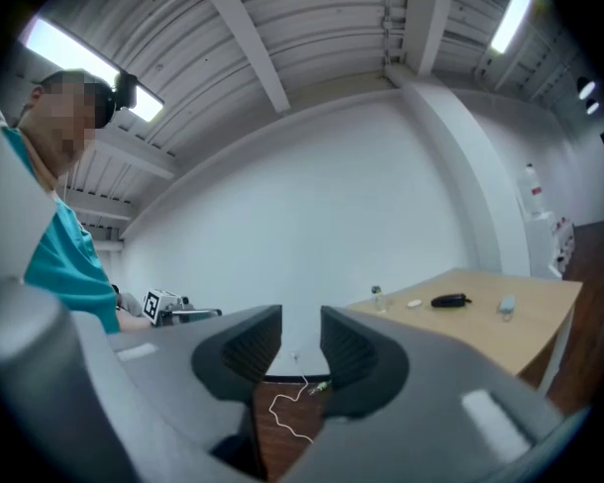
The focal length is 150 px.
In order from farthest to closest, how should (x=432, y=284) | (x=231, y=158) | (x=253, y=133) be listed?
(x=231, y=158) > (x=253, y=133) > (x=432, y=284)

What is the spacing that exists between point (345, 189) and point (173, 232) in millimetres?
1972

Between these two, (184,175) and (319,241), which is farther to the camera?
(184,175)

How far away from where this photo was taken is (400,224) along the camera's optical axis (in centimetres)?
98.3

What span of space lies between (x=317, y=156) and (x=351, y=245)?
773mm

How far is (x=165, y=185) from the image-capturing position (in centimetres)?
142.7

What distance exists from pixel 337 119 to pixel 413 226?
3.677 feet

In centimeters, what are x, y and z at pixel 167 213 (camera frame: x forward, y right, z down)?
(154.3, -175.6, -36.0)

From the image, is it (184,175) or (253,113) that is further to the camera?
(184,175)

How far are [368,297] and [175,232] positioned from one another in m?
2.143

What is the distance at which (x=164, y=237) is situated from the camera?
1547mm

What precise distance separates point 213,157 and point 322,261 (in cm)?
147.6

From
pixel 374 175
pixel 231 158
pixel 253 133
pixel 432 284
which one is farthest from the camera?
pixel 231 158

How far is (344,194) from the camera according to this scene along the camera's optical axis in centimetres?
108.0

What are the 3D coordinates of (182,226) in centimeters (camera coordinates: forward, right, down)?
(145.9, -138.8, -17.2)

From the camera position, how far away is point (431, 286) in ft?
2.645

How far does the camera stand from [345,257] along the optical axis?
1.069 metres

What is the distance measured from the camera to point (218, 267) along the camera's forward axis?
52.02 inches

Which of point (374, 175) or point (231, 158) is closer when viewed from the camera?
point (374, 175)

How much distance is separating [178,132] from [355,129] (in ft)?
5.841

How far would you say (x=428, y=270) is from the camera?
0.920 metres

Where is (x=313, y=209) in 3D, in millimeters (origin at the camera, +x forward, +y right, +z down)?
(1130, 88, -248)

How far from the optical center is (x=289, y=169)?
1.181 metres
